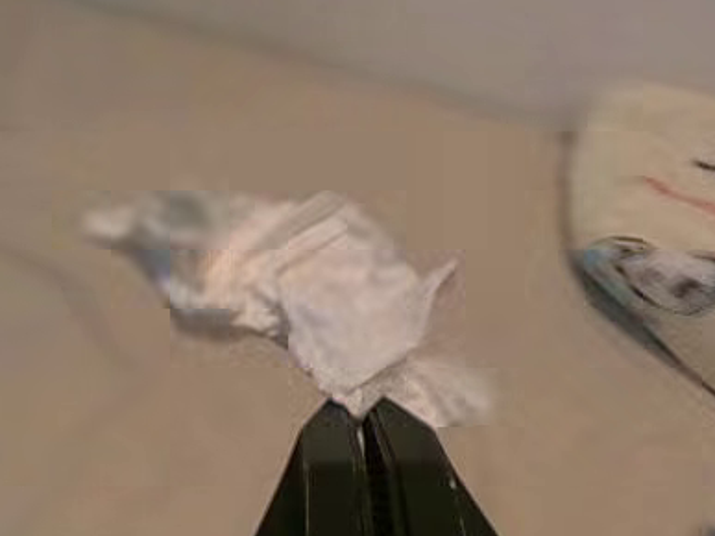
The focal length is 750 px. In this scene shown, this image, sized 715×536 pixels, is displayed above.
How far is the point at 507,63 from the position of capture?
37.42 inches

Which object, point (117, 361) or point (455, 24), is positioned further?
point (455, 24)

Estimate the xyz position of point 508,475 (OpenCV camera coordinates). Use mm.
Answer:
(102, 142, 514)

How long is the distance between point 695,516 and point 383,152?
0.52 meters

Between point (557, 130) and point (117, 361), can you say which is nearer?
point (117, 361)

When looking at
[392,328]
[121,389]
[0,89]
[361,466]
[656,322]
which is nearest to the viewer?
[361,466]

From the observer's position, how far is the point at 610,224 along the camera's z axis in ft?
2.47

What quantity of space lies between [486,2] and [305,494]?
92.2cm

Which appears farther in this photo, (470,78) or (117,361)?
(470,78)

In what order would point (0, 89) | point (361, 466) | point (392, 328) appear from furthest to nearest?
point (0, 89) > point (392, 328) > point (361, 466)

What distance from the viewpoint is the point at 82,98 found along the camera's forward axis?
0.87 m

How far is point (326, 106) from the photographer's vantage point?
0.96 metres

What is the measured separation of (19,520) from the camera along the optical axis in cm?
41.2

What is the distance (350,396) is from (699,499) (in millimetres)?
500

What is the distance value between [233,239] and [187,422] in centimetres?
39.4

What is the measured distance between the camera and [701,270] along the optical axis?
2.090 feet

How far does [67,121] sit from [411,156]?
0.39 meters

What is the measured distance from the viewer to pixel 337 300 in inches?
4.92

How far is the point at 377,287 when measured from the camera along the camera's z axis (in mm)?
128

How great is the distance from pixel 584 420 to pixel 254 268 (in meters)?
0.50

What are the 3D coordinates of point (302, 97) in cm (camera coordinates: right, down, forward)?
(-7.2, -21.4, 96.6)

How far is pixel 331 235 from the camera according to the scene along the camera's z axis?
13.0 centimetres

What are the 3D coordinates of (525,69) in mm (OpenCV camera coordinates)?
(200, -237, 951)
